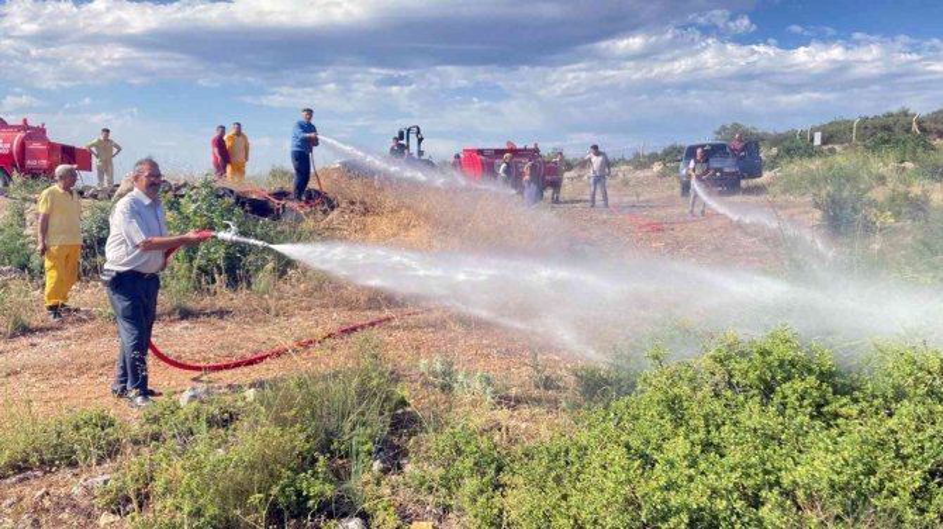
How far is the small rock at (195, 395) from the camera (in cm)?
559.8
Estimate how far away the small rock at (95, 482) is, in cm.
456.6
